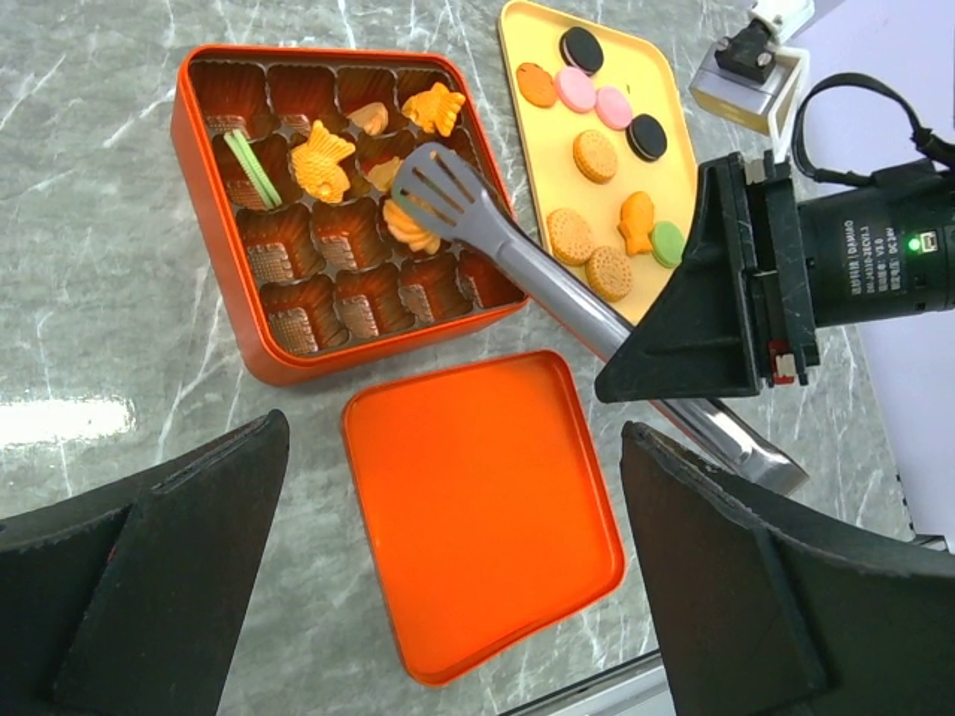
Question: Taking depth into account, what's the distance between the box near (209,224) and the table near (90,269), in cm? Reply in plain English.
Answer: Taking depth into account, the box near (209,224) and the table near (90,269) are 6.6 centimetres apart.

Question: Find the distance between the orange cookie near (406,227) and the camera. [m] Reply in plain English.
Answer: The orange cookie near (406,227) has a depth from the camera of 0.363 metres.

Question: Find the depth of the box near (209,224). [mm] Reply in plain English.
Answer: From the viewpoint of this photo, the box near (209,224) is 326 millimetres away.

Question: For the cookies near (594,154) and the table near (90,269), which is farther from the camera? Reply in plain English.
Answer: Between the cookies near (594,154) and the table near (90,269), the greater distance from the camera belongs to the cookies.

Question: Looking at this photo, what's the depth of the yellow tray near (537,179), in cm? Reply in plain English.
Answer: In camera coordinates, the yellow tray near (537,179) has a depth of 49.3 centimetres.

